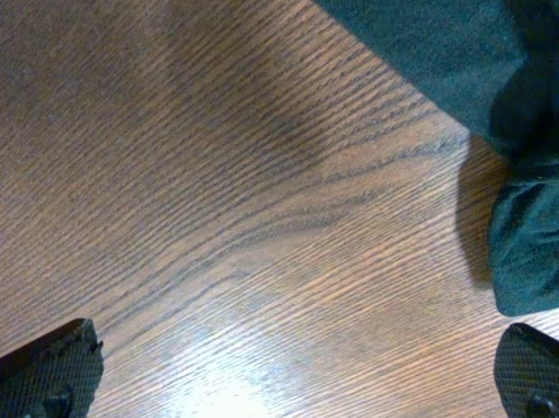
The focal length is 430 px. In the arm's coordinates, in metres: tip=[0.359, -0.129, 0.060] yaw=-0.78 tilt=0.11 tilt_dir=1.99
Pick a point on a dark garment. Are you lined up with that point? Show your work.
Dark garment: pixel (557, 45)
Where the gripper would land: (318, 211)
Error right in the image: about 0.065 m
Error up in the image: about 0.061 m
Image right, in the arm's axes = (cos(yaw), sin(yaw)) = (cos(-0.78), sin(-0.78)) = (0.711, -0.703)
Image up, in the arm's axes = (-sin(yaw), cos(yaw)) = (0.703, 0.711)
Move = error right * image right + error up * image up = 0.065 * (0.711, -0.703) + 0.061 * (0.703, 0.711) = (0.089, -0.002) m
Target = tip + move = (0.359, -0.129) + (0.089, -0.002) = (0.448, -0.131) m
Length of the move = sqrt(0.089^2 + (-0.002)^2) = 0.089 m
Lined up (within 0.02 m)? 0.089 >= 0.02, so no
